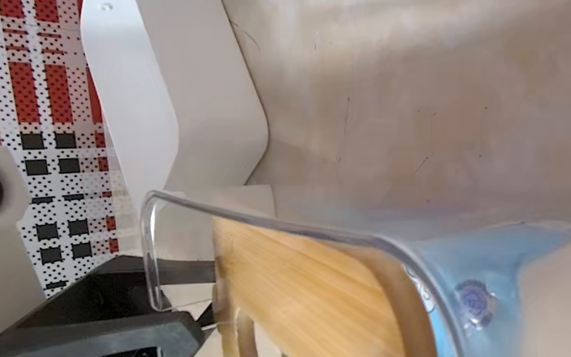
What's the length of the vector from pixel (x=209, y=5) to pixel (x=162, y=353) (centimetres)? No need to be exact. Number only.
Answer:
24
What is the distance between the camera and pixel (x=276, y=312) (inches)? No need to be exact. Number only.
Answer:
6
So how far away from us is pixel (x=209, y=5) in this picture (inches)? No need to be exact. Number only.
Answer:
15
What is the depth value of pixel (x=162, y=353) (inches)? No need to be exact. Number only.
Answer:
9
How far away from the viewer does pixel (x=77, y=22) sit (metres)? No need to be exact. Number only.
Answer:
0.76
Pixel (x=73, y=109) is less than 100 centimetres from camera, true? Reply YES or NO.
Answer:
YES
